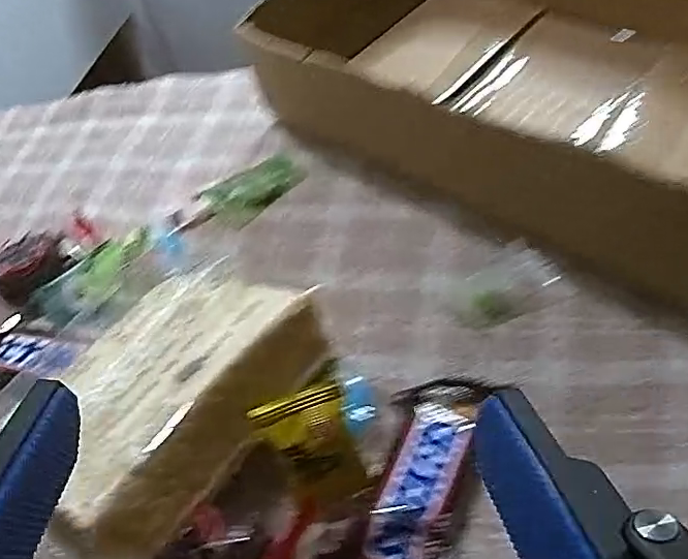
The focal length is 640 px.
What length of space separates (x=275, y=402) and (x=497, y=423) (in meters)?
0.093

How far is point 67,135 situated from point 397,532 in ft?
1.115

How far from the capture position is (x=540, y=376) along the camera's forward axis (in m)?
0.217

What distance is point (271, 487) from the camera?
20.8 centimetres

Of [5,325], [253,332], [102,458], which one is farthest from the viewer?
[5,325]

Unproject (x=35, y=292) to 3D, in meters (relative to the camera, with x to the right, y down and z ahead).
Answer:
(-0.147, 0.008, 0.281)

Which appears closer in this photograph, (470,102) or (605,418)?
(605,418)

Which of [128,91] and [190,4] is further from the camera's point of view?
[190,4]

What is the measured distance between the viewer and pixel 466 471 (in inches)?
7.84

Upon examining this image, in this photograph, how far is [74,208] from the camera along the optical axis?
339mm

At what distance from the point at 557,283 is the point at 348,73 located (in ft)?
0.383

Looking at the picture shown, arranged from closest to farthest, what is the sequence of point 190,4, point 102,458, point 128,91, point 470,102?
point 102,458
point 470,102
point 128,91
point 190,4

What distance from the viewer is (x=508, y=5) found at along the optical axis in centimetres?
35.5

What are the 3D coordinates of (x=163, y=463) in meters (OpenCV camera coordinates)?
(-0.049, 0.052, 0.169)

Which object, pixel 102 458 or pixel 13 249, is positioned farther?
pixel 13 249

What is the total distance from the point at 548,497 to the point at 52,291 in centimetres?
25.6

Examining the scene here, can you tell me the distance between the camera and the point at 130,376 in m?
0.192

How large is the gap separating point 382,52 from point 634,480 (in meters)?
0.270

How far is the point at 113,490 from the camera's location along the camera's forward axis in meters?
0.159

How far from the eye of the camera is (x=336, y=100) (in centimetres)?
27.4

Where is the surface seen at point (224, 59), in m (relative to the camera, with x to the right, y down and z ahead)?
(-0.167, -0.313, 0.861)

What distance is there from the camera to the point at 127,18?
81.3 cm

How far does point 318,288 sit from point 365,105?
0.257 feet
